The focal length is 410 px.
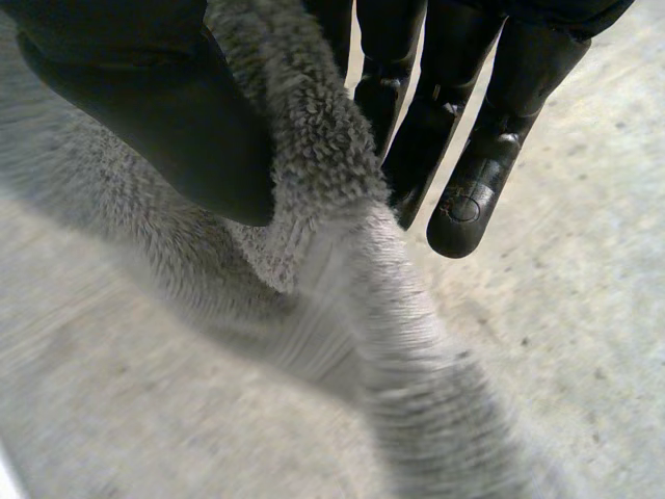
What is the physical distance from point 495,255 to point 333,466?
0.353m

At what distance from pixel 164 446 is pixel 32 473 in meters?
0.147

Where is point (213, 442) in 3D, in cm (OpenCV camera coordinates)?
(-13.8, 23.5, 48.7)

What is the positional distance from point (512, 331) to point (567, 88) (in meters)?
0.418

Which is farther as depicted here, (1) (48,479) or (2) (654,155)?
(2) (654,155)

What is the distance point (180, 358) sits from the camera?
508 millimetres

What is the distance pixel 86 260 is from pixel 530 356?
1.960 ft

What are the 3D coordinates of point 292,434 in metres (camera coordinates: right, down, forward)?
(-0.044, 0.229, 0.497)

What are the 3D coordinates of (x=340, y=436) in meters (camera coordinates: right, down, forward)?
(0.014, 0.233, 0.500)

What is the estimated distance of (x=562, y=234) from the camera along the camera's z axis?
1.952ft

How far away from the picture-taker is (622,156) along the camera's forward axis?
639 millimetres

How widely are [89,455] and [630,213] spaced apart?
803mm

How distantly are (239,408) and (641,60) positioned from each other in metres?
0.846

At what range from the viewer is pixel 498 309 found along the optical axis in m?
0.557

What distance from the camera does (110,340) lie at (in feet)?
1.661

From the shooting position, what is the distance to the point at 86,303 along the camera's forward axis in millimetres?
515

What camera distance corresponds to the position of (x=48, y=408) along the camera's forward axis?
482mm

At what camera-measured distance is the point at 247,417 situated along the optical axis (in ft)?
1.632

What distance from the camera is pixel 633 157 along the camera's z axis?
2.098 feet
